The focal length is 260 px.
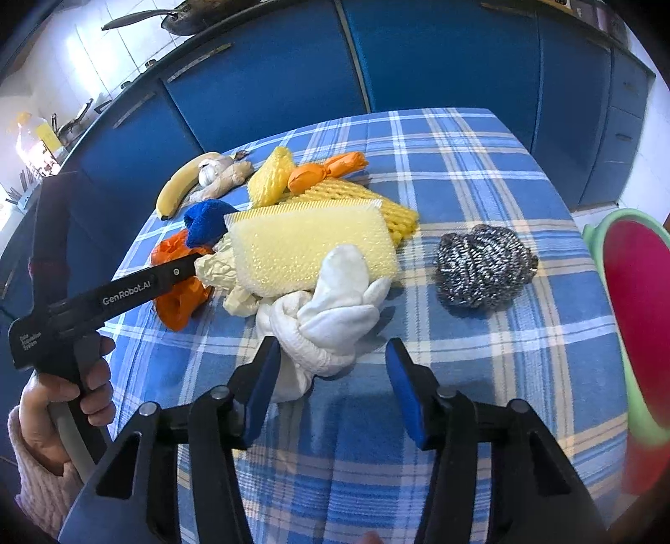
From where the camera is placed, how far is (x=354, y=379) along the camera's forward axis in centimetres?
13.1

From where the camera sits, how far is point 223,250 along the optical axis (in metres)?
0.15

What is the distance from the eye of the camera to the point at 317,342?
0.363ft

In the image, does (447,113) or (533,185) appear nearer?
(533,185)

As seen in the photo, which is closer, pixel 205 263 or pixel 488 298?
pixel 488 298

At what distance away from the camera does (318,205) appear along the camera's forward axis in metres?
0.14

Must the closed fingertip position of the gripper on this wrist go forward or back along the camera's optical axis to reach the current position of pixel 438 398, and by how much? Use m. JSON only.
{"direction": "back", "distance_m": 0.057}

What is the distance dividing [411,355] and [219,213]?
16.0 cm

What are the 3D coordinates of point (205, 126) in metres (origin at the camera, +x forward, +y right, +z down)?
(0.437, -0.278, -0.328)

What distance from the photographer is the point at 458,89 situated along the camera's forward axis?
1.297 feet

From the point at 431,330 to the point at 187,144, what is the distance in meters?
0.61

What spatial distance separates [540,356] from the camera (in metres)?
0.10

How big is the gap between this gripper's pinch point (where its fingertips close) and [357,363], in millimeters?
17

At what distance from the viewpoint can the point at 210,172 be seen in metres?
0.29

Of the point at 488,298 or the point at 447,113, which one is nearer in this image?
the point at 488,298

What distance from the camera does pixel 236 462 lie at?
11.5 cm

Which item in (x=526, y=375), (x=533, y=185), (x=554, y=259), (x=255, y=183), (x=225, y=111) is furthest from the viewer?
(x=225, y=111)

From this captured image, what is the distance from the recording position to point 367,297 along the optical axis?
115 mm

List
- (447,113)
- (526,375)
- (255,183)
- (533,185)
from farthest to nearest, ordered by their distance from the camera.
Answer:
(447,113) → (255,183) → (533,185) → (526,375)

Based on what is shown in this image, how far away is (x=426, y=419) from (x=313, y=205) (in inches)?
4.70

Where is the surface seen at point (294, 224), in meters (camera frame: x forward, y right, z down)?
(0.129, -0.020, -0.027)

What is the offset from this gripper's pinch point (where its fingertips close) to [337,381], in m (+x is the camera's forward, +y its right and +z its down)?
(0.003, 0.001, 0.020)

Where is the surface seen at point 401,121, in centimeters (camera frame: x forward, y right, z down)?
(28.2, 8.9, -20.2)

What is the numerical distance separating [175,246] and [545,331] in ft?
0.88

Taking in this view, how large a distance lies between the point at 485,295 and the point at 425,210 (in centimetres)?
9.4

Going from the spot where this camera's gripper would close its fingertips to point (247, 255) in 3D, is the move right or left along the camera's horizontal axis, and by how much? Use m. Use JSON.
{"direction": "left", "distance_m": 0.043}

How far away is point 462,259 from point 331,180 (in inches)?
4.60
